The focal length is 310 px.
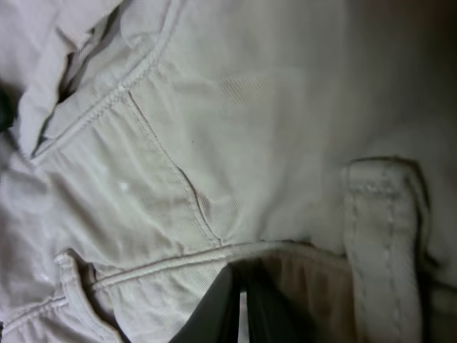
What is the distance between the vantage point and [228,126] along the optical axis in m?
0.095

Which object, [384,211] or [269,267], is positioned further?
[269,267]

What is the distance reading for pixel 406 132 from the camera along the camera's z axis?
2.78 inches

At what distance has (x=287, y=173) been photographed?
89 mm

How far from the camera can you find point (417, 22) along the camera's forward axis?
0.062 meters

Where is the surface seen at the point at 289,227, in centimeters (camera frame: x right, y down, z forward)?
(1.8, 1.7, 9.2)

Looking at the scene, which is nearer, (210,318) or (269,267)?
(210,318)

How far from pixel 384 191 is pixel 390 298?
0.026 meters

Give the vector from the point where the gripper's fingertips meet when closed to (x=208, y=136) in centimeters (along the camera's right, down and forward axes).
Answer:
(-1.0, -4.6, 0.5)

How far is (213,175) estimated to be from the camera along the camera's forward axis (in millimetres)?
103

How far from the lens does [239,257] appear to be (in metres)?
0.101

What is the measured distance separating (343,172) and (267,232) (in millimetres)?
31

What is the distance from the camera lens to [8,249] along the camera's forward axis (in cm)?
17.6

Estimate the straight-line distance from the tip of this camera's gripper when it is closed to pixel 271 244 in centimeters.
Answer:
1.5

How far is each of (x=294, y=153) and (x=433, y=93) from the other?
0.036 metres

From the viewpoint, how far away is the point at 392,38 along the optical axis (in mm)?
66

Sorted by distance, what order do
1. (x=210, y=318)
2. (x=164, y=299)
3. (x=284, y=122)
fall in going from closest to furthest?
(x=210, y=318)
(x=284, y=122)
(x=164, y=299)

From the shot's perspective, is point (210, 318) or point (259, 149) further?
point (259, 149)

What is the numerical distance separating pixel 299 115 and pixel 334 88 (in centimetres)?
1.2

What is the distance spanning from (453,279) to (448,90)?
44mm

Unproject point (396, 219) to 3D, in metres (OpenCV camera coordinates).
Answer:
(0.040, 0.011, 0.071)

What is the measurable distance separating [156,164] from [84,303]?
8.9 centimetres

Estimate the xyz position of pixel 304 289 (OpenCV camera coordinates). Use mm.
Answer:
(22, 34, 89)

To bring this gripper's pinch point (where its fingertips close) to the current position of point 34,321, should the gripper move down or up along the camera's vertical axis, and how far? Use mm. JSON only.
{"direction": "down", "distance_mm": 49}

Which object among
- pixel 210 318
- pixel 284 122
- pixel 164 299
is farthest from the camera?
pixel 164 299

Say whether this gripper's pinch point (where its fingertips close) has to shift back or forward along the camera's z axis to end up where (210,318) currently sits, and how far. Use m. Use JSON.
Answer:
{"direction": "back", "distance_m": 0.032}

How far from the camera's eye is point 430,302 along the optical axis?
0.072 metres
